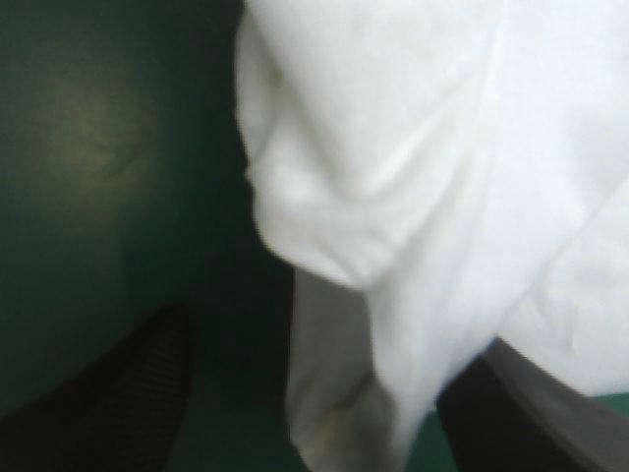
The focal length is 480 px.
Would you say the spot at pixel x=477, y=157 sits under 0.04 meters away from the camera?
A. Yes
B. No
B
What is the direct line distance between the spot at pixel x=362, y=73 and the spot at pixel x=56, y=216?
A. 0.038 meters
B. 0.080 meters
B
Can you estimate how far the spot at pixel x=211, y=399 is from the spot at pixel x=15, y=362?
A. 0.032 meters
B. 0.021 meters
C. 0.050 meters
C
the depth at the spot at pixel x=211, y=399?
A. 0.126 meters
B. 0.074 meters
A
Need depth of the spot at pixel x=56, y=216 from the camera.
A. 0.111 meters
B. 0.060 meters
A
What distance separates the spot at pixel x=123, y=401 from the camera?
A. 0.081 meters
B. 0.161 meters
A
